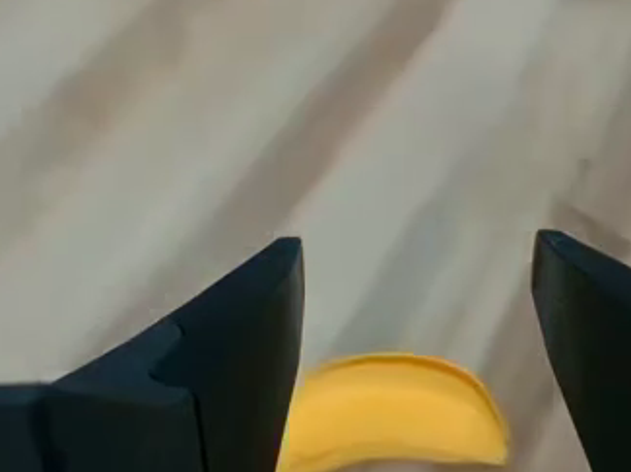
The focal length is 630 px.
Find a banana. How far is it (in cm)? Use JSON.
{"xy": [387, 418], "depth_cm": 21.8}
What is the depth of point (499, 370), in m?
0.253
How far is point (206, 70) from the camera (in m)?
0.305
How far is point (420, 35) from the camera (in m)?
0.322
